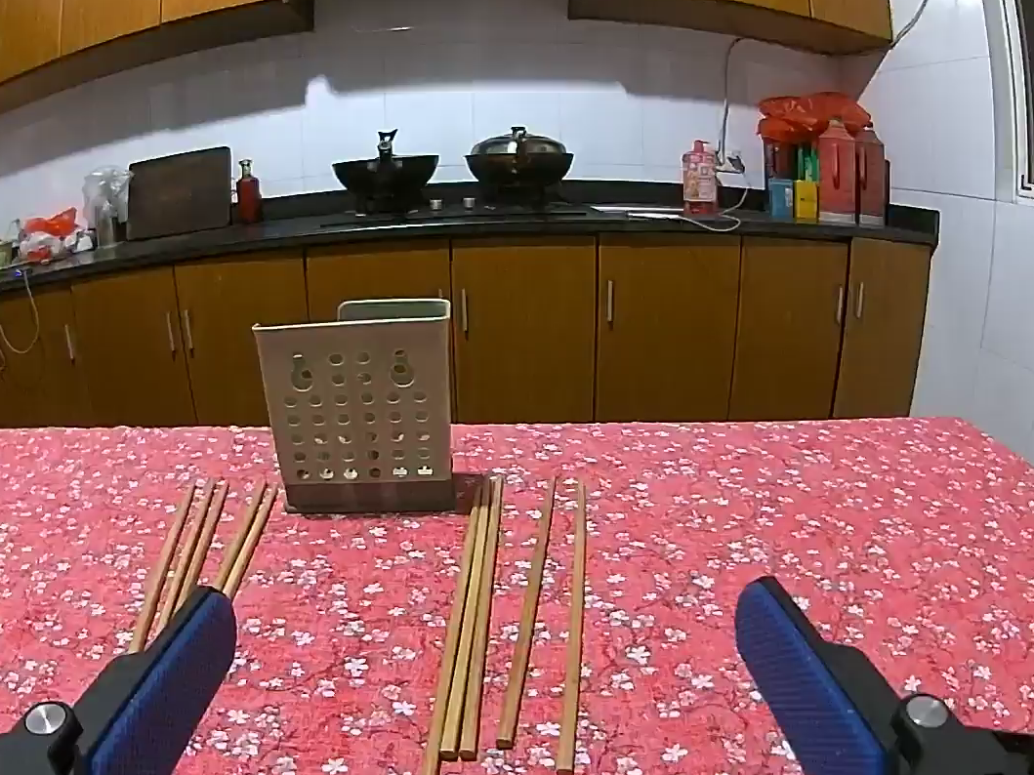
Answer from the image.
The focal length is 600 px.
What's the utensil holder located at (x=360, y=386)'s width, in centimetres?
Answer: roughly 12.9cm
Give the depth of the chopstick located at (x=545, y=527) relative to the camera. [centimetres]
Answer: roughly 40.5cm
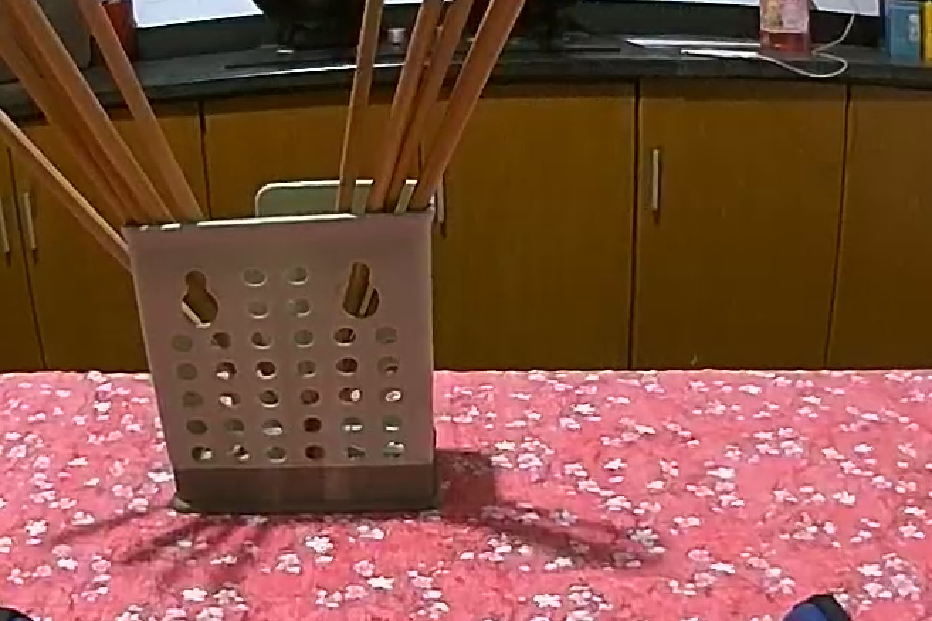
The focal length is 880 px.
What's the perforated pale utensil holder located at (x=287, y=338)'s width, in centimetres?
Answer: roughly 12.7cm
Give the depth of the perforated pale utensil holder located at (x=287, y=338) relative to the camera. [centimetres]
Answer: roughly 37.6cm
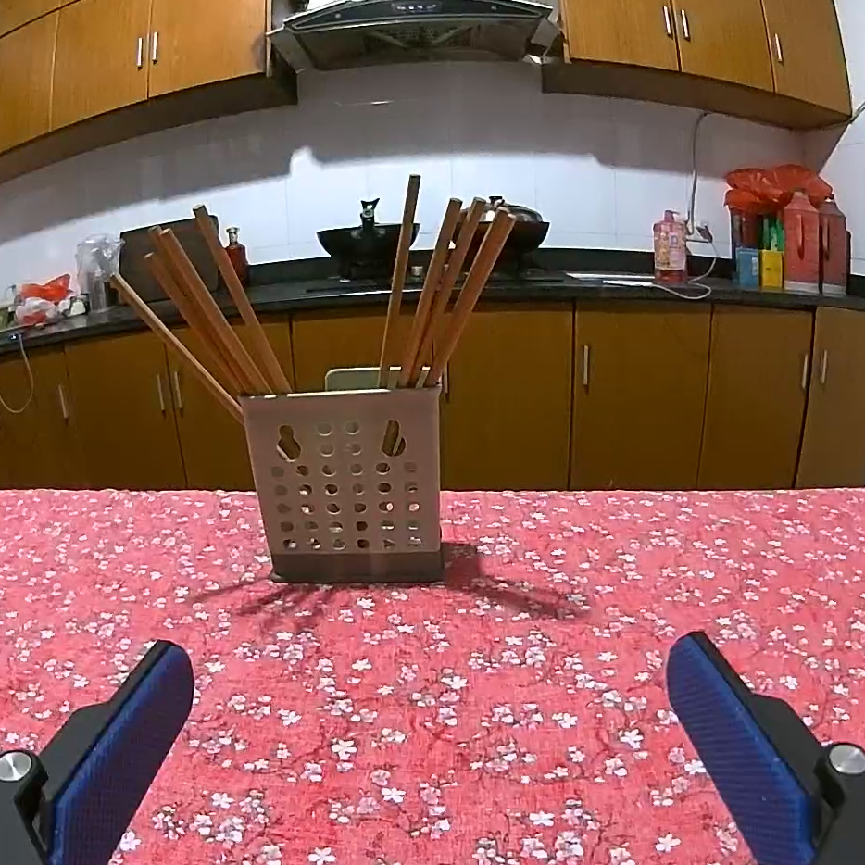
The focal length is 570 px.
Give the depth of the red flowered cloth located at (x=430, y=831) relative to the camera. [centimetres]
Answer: roughly 21.5cm
